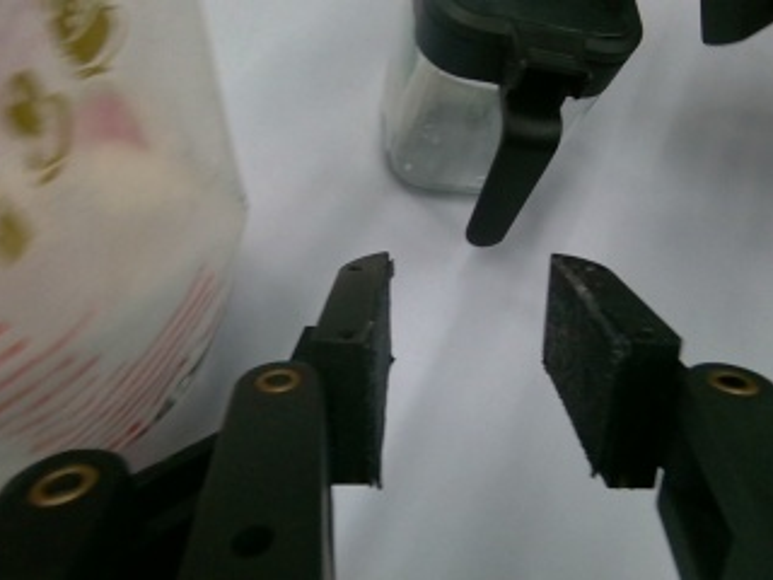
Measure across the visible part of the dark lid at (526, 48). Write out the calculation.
True size ~ 6.6 cm
Opposite edges: (421, 48), (634, 48)
Apparent size = 634 - 421 = 213 px
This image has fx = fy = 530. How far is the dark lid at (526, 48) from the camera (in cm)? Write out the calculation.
Distance from the camera = focal length * true size / apparent size = 530 * 6.6 / 213 = 16.4 cm
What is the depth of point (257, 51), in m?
0.246
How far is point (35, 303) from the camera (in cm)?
7.7
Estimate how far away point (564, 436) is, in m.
0.200
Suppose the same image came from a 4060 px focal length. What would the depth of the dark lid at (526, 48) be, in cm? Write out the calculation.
Distance from the camera = focal length * true size / apparent size = 4060 * 6.6 / 213 = 125.8 cm
